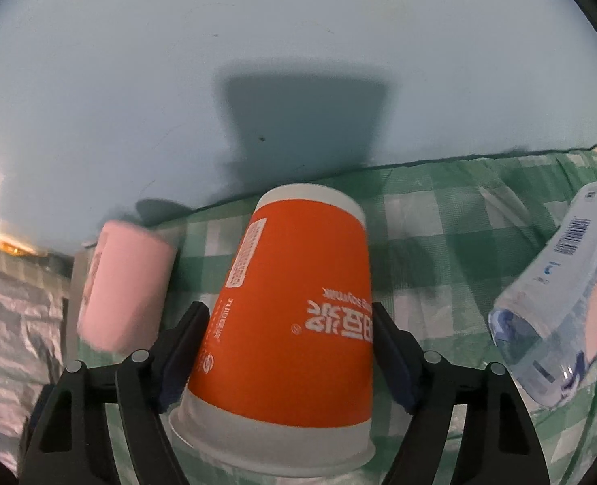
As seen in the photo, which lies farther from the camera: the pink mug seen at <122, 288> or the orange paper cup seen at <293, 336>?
The pink mug

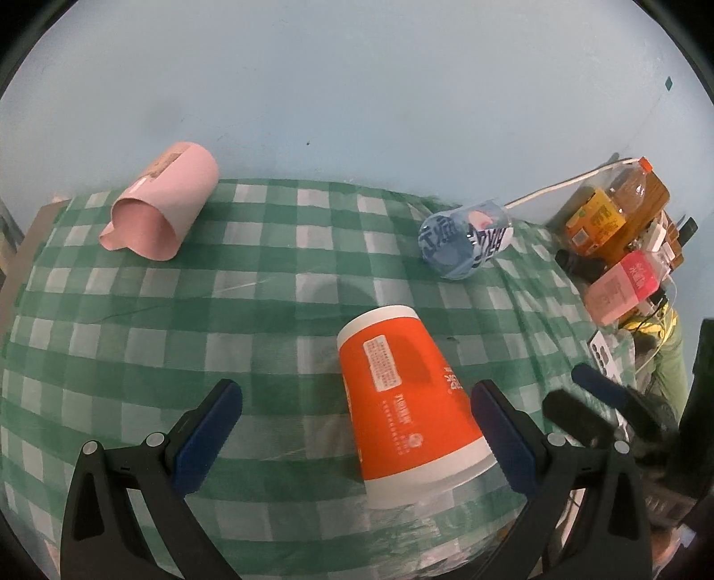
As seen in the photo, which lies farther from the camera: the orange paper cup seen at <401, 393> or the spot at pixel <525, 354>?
The spot at pixel <525, 354>

